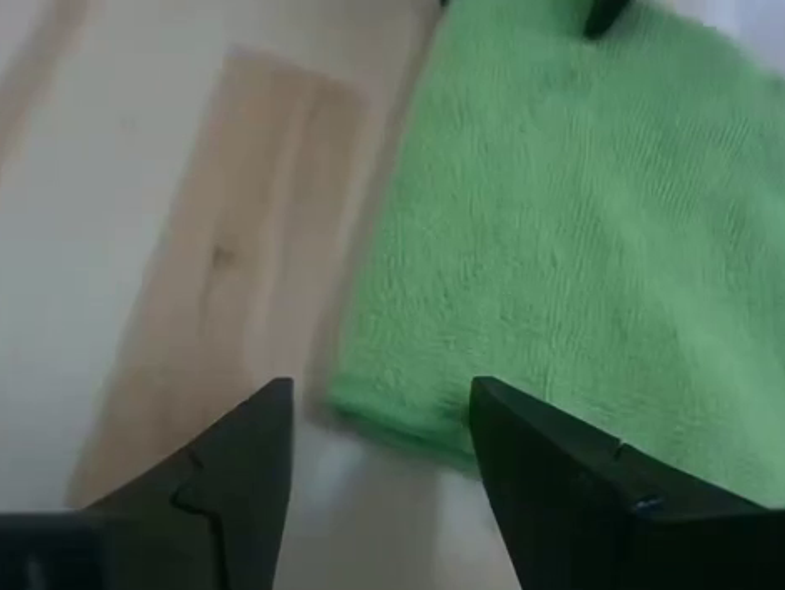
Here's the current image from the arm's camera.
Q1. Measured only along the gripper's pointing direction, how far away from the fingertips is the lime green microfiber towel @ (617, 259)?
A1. Estimated 4.0 centimeters.

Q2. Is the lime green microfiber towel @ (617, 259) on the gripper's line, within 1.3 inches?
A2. No

